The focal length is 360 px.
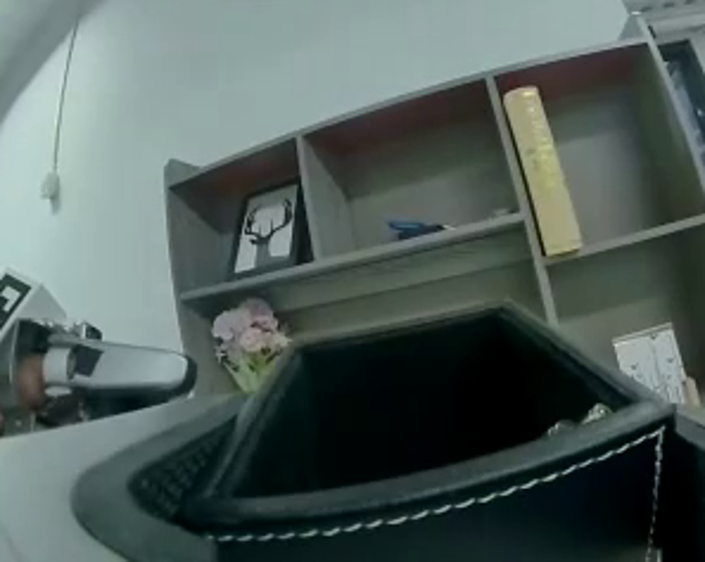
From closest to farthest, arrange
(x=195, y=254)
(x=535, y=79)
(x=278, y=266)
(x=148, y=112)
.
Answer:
(x=535, y=79) → (x=278, y=266) → (x=195, y=254) → (x=148, y=112)

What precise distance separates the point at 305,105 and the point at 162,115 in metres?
0.519

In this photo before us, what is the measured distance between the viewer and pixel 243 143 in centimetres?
80.6

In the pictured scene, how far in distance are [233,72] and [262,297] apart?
0.572 metres

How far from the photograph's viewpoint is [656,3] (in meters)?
1.747

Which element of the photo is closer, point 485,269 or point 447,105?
point 447,105

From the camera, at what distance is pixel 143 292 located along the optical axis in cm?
100.1

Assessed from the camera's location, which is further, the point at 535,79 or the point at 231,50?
the point at 231,50

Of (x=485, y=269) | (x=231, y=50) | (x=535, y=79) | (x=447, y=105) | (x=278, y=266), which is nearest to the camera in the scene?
(x=535, y=79)

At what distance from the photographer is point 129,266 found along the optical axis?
1.033m

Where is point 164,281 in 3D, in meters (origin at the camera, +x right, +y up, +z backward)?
(-0.497, -0.009, -0.949)

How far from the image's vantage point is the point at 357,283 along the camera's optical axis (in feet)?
2.126

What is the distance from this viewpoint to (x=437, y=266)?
0.586 meters

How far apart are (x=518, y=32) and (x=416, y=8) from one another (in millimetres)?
223

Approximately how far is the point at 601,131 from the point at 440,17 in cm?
39.3

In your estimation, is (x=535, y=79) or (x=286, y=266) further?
(x=286, y=266)

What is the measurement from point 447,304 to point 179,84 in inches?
37.43

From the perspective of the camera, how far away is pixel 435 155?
1.943 ft

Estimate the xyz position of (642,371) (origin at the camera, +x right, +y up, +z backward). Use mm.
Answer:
(379, -138, -383)

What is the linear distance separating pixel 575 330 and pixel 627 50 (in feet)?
1.490

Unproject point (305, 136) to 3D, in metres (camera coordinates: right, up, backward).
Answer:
(-0.082, 0.227, -0.553)

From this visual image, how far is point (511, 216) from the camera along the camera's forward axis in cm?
42.7

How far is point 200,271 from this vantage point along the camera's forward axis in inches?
28.59
